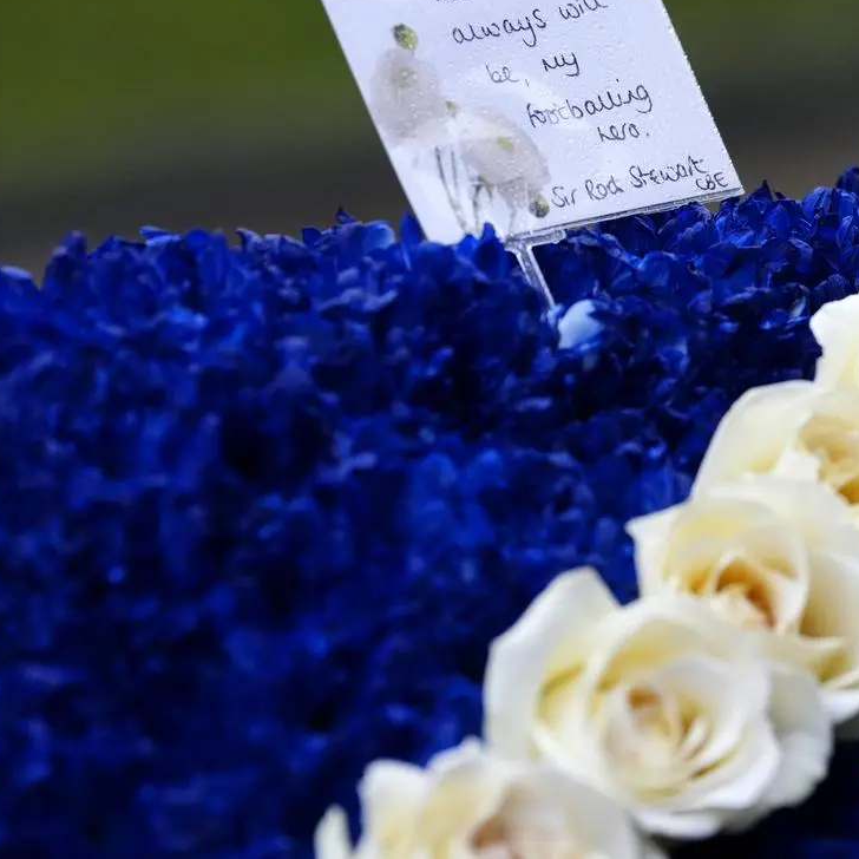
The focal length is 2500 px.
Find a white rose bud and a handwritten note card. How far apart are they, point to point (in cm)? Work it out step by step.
White rose bud: at (656, 708), depth ≈ 54.8 cm
Handwritten note card: at (526, 83), depth ≈ 67.6 cm
Gap across the image ≈ 15.7 cm
Depth gap = 67.6 - 54.8 = 12.8 cm
Distance = √(gap across the image² + depth gap²) = √(15.7² + 12.8²) = 20.3 cm
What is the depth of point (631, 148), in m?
0.69
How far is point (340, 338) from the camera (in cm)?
60.5
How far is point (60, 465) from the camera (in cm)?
56.8
